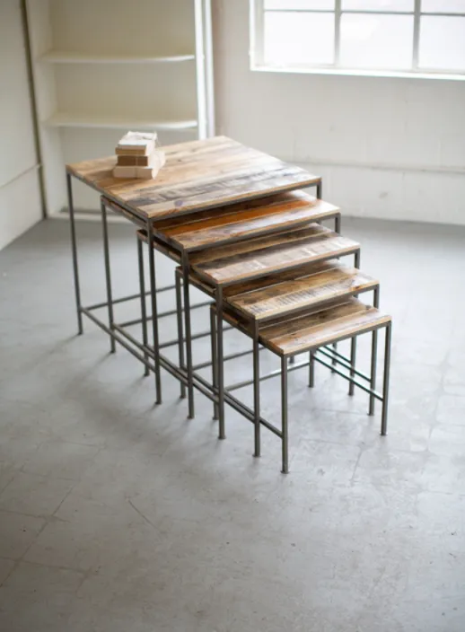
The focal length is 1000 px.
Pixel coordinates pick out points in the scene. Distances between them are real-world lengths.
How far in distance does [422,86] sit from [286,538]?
361 centimetres

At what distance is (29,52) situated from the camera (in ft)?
21.2

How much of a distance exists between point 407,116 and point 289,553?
364 centimetres

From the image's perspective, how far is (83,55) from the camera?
21.1 feet

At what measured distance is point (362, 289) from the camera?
4281 mm

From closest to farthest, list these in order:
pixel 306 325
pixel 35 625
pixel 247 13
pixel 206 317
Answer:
1. pixel 35 625
2. pixel 306 325
3. pixel 206 317
4. pixel 247 13

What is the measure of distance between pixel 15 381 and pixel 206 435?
1.06 meters

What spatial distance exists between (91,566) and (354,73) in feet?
13.1

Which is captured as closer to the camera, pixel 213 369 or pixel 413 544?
pixel 413 544

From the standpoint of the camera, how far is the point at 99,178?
15.4 feet

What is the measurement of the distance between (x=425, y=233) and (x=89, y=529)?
3504 millimetres

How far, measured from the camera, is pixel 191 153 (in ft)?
16.5

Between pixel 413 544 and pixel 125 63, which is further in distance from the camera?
pixel 125 63

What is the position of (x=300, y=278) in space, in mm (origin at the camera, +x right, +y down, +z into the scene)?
(296, -163, 4363)

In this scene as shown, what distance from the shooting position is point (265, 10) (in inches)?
259

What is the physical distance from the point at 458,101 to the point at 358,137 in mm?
683

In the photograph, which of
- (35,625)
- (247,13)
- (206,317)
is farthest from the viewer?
(247,13)

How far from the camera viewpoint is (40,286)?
588 centimetres

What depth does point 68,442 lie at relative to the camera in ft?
14.5

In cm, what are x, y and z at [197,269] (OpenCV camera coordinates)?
(-15, -20, 422)

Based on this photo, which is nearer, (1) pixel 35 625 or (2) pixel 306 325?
(1) pixel 35 625

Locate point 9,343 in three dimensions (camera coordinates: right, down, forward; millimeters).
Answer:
(-1170, 144, 5242)

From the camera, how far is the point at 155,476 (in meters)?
4.18
